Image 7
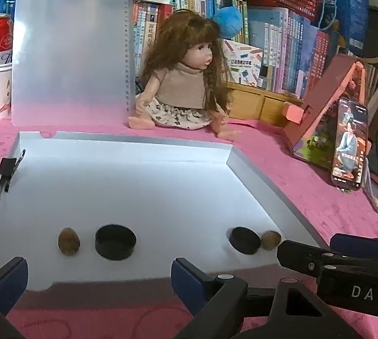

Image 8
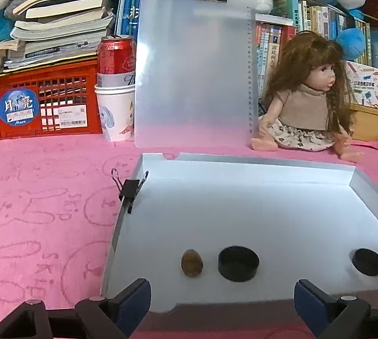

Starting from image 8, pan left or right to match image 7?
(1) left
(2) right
2
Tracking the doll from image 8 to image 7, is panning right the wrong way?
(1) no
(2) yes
2
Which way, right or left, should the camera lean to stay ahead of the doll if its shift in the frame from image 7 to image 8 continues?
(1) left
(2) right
2
